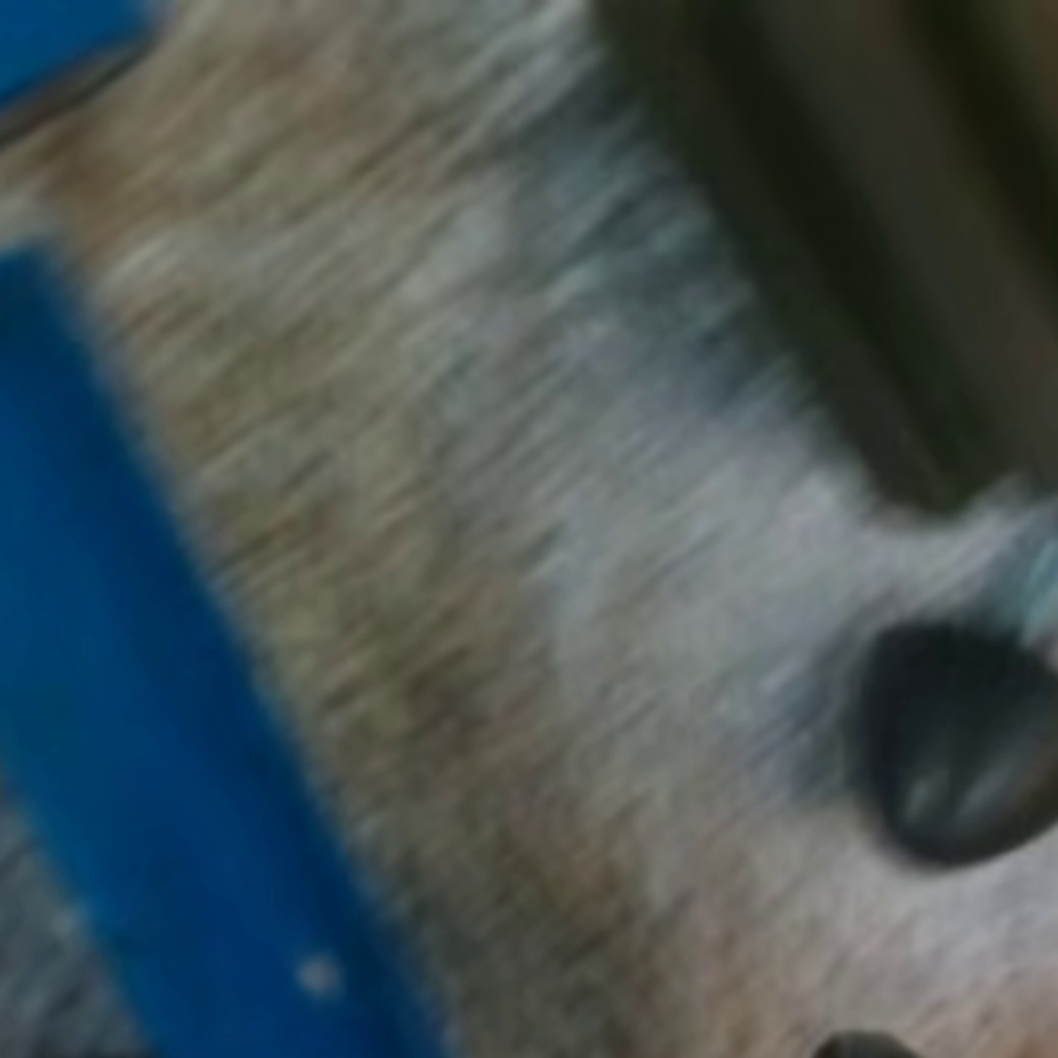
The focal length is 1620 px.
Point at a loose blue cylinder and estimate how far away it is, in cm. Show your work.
Pixel: (121, 725)
Endpoints: (24, 809), (257, 690)
Apparent size = sqrt((257 - 24)^2 + (809 - 690)^2) = 262 px
Physical size ≈ 1.7 cm
Depth = focal length * physical size / apparent size = 1620 * 1.7 / 262 = 10.5 cm
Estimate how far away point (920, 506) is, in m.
0.107
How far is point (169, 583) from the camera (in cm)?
10.2
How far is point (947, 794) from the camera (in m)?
0.119
